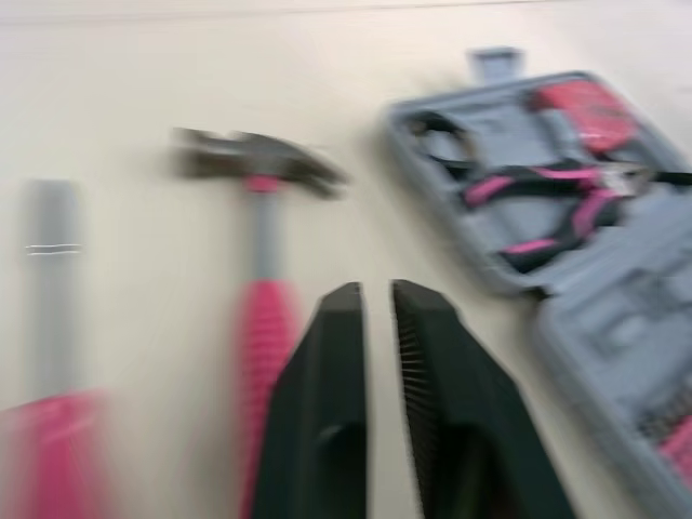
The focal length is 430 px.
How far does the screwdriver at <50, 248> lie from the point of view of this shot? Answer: 15.7 cm
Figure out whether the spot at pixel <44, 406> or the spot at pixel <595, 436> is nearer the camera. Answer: The spot at pixel <44, 406>
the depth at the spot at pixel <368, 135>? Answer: 22.8 cm
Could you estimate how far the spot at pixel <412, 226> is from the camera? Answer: 20.4 cm
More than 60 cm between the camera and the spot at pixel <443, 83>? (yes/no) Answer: No
